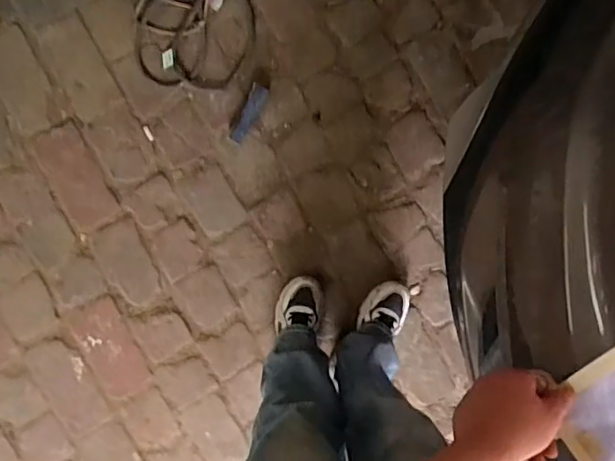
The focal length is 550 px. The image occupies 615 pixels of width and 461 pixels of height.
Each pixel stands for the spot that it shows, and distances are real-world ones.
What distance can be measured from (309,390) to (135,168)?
2.011ft

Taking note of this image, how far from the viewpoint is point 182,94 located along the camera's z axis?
47.37 inches

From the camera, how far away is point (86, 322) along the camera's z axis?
123.0 cm

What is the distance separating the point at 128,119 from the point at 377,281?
658mm

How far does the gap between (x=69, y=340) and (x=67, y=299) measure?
91mm

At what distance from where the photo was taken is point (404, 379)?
49.19 inches

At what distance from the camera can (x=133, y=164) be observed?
1.219m

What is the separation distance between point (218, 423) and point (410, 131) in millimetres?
804

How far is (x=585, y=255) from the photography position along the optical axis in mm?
546

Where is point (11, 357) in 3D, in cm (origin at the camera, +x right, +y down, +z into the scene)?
(-64.4, 27.7, 120.8)

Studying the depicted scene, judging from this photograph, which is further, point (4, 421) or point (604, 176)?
point (4, 421)

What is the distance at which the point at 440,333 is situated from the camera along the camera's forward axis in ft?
4.110

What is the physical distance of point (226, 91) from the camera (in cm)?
121.2

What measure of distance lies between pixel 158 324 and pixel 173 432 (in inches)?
10.12

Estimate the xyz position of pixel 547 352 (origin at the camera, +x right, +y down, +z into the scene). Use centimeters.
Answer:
(25.7, 13.0, 57.9)

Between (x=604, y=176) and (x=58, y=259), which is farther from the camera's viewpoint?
(x=58, y=259)

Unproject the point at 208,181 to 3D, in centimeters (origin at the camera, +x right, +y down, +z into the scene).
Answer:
(-22.0, -10.9, 122.9)

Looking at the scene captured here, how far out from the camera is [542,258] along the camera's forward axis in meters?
0.584

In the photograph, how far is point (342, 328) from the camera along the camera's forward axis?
1.249 metres

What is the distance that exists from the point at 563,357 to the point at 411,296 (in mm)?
681
